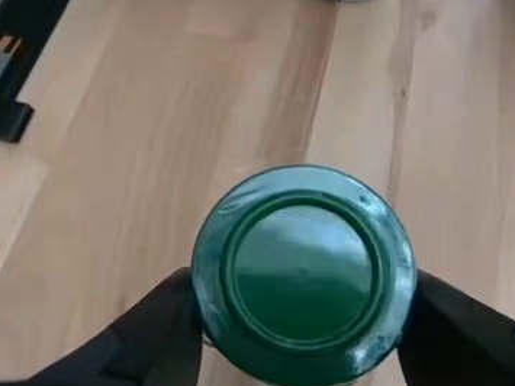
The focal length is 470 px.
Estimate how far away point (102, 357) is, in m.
0.065
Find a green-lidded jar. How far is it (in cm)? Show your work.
Pixel: (302, 261)
Opposite edges: (197, 244), (409, 310)
Apparent span = √((409 − 197)² + (310 − 244)²) = 222 px
True span ≈ 4.1 cm
Depth = focal length × true span ÷ apparent span = 470 × 4.1 ÷ 222 = 8.7 cm
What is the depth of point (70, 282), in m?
0.231
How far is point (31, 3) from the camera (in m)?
1.549
